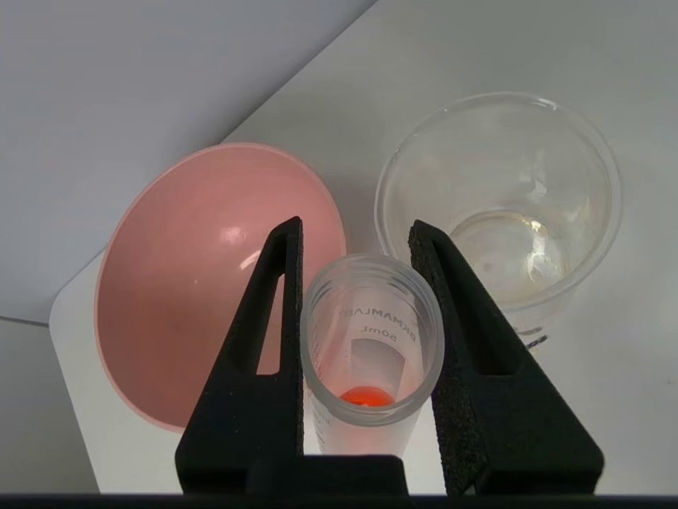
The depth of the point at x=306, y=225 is 26.3 cm.
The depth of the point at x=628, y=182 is 24.7 cm.
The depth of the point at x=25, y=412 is 45.5 cm.
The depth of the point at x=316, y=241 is 25.5 cm.
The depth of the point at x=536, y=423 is 7.0 cm.
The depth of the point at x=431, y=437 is 24.6 cm.
